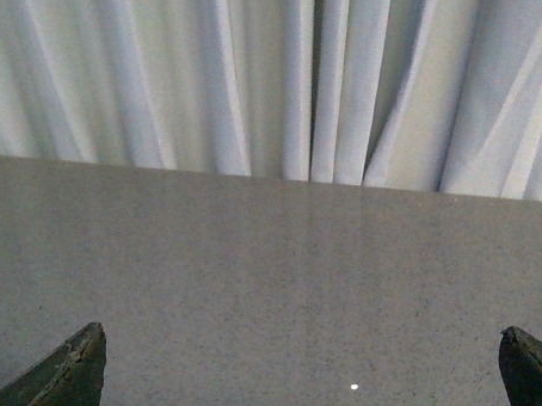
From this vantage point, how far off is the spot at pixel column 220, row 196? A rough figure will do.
653mm
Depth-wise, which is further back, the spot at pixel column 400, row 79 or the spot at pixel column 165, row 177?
The spot at pixel column 165, row 177
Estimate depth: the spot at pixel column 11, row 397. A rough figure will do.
72mm
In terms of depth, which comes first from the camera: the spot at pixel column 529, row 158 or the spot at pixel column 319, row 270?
The spot at pixel column 319, row 270
